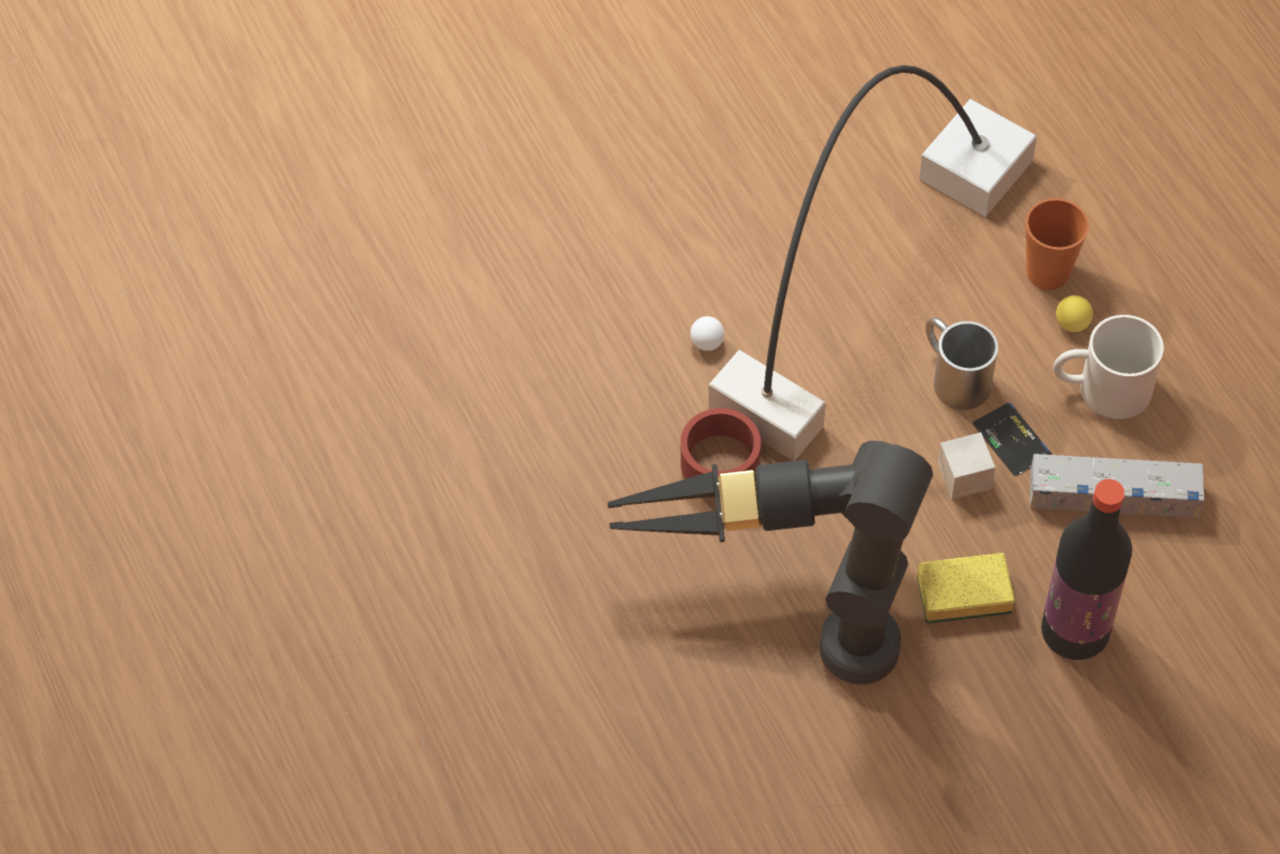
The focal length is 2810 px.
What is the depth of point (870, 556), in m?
2.86
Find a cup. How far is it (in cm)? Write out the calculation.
Location: (1053, 241)
Edge pixels: (1057, 198), (1057, 288)
Size in the image = 288 - 198 = 90 px
Actual size ≈ 10.7 cm
Distance from the camera = focal length * actual size / size in the image = 2810 * 10.7 / 90 = 334.1 cm
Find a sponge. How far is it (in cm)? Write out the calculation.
Location: (965, 588)
Edge pixels: (920, 593), (1010, 582)
Size in the image = sqrt((1010 - 920)^2 + (593 - 582)^2) = 91 px
Actual size ≈ 10.1 cm
Distance from the camera = focal length * actual size / size in the image = 2810 * 10.1 / 91 = 311.9 cm
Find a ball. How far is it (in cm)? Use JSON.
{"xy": [707, 333], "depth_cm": 327.0}
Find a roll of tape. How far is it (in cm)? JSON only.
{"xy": [719, 427], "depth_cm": 322.5}
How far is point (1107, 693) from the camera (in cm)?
305.9
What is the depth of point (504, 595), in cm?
313.5
